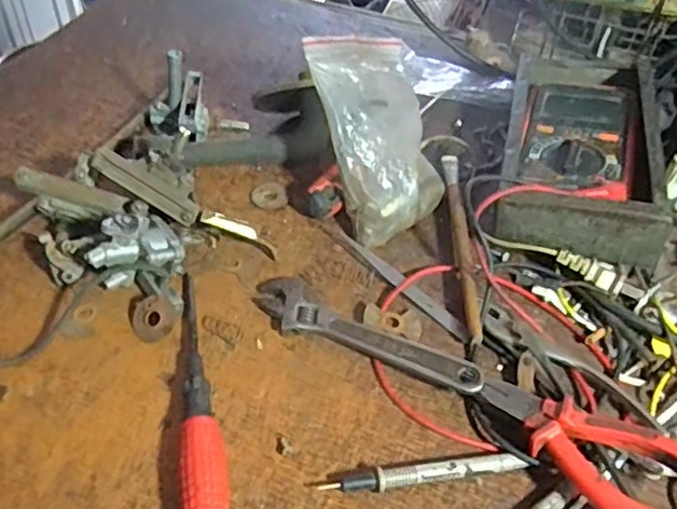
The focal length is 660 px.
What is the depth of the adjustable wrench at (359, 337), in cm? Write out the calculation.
Opposite edges: (257, 286), (477, 393)
Real size across the view: about 14.6 cm
Size in the image = sqrt((477 - 257)^2 + (393 - 286)^2) = 245 px
Depth = focal length * real size / size in the image = 660 * 14.6 / 245 = 39.3 cm
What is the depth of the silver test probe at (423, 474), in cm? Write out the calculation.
Opposite edges: (316, 488), (523, 461)
Real size across the view: about 10.8 cm
Size in the image = sqrt((523 - 316)^2 + (488 - 461)^2) = 209 px
Depth = focal length * real size / size in the image = 660 * 10.8 / 209 = 34.1 cm
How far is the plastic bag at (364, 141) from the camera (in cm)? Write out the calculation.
Opposite edges: (325, 36), (383, 244)
Real size across the view: about 15.4 cm
Size in the image = sqrt((383 - 325)^2 + (244 - 36)^2) = 216 px
Depth = focal length * real size / size in the image = 660 * 15.4 / 216 = 47.1 cm
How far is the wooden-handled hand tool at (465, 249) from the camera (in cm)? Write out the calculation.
Opposite edges: (448, 155), (477, 346)
Real size across the view: about 13.5 cm
Size in the image = sqrt((477 - 448)^2 + (346 - 155)^2) = 193 px
Depth = focal length * real size / size in the image = 660 * 13.5 / 193 = 46.2 cm
